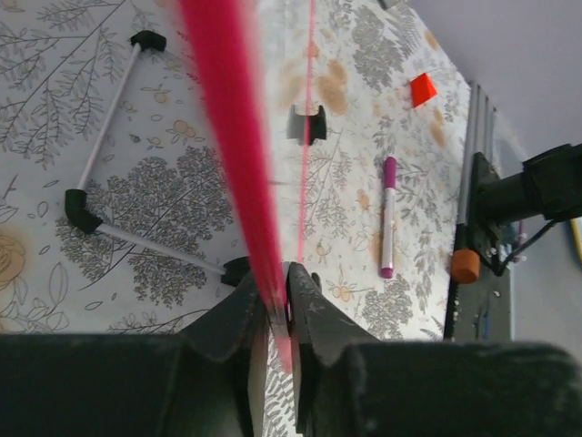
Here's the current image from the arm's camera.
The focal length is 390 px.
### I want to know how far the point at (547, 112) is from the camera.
0.757 m

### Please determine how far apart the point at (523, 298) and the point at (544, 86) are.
0.414 m

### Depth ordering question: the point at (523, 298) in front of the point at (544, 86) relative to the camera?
Yes

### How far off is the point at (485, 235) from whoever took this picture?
0.525 m

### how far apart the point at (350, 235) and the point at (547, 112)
0.633 m

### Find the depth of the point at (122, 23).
0.270 m

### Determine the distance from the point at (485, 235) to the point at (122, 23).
0.482 m

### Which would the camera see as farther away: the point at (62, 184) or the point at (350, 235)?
The point at (350, 235)

